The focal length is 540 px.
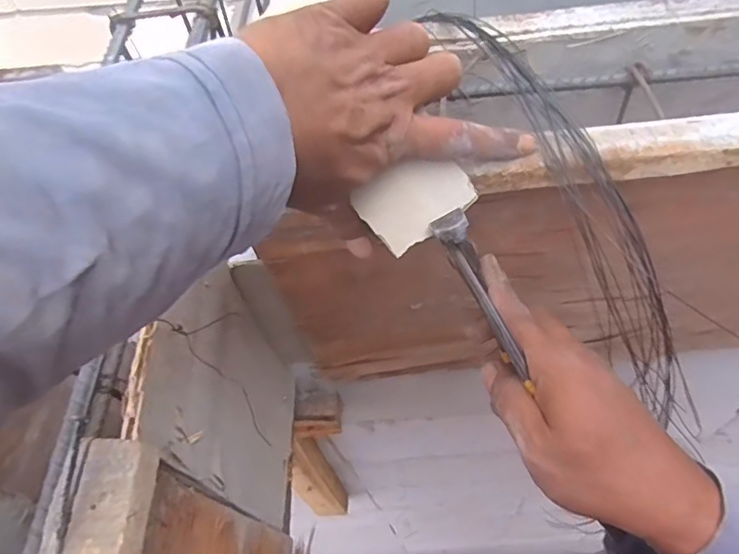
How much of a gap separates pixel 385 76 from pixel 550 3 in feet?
6.02

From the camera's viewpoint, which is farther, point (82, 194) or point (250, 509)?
point (250, 509)

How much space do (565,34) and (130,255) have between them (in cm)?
36.1

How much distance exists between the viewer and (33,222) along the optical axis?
0.14 metres

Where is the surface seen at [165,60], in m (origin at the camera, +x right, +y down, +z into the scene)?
(-0.066, -0.070, 0.179)

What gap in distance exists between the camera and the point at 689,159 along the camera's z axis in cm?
29.7

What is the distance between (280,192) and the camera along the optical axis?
21.4cm

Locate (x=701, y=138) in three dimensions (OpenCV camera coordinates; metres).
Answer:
(0.193, -0.080, 0.297)

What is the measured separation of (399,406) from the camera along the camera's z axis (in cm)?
72.1

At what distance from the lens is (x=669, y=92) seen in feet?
1.42

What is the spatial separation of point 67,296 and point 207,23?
411 mm

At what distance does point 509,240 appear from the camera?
394mm

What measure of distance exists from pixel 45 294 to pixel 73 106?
0.05 metres

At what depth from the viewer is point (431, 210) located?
30.6cm

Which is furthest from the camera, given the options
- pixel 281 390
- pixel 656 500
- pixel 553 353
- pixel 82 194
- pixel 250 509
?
pixel 281 390

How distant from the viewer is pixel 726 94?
0.44m

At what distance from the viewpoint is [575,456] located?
0.26m

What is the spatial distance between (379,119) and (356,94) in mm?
16

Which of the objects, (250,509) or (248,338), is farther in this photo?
(248,338)

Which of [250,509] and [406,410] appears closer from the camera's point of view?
[250,509]

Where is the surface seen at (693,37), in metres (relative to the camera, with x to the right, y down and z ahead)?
(0.246, -0.182, 0.387)

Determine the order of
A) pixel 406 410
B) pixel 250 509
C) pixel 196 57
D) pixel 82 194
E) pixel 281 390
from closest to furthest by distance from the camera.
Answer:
pixel 82 194, pixel 196 57, pixel 250 509, pixel 281 390, pixel 406 410

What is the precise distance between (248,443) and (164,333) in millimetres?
163
